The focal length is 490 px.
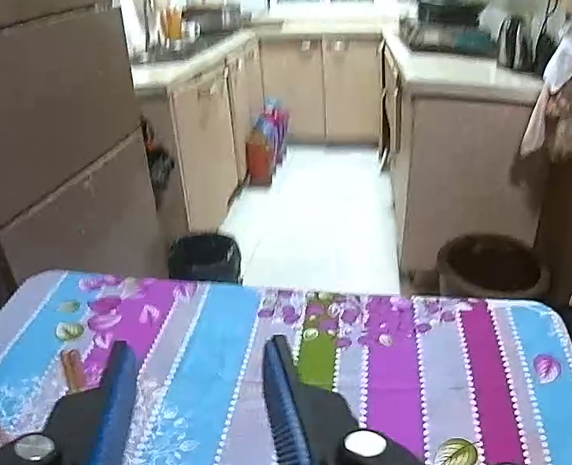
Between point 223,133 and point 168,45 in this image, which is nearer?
point 223,133

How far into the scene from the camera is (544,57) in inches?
58.69

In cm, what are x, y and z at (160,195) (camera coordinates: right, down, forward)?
(-47.1, -14.2, 177.4)

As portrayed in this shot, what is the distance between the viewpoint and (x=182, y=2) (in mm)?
2963

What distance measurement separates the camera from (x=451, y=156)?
1547mm

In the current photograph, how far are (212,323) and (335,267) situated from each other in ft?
4.77

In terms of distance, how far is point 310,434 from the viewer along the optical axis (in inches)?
3.29

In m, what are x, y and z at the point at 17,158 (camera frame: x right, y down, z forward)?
(-0.500, -0.144, 0.802)

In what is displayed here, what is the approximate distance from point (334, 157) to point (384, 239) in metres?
1.04

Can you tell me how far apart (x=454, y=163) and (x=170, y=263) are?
3.323 ft

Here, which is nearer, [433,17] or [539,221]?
[539,221]

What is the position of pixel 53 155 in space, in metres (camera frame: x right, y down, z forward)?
(-0.474, -0.162, 0.903)

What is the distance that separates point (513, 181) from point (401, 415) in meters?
1.34

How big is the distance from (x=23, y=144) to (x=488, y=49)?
183.0 cm

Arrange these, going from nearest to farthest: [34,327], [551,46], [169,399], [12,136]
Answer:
[169,399] < [34,327] < [12,136] < [551,46]

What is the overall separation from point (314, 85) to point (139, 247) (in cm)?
202.6

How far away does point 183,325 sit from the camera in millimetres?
593

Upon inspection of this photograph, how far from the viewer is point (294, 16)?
318.1cm

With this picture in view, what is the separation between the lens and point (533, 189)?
1.56 m

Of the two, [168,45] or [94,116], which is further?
[168,45]

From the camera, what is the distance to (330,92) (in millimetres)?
2989

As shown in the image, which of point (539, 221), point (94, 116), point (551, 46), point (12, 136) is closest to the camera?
point (12, 136)

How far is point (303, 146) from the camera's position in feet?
10.59
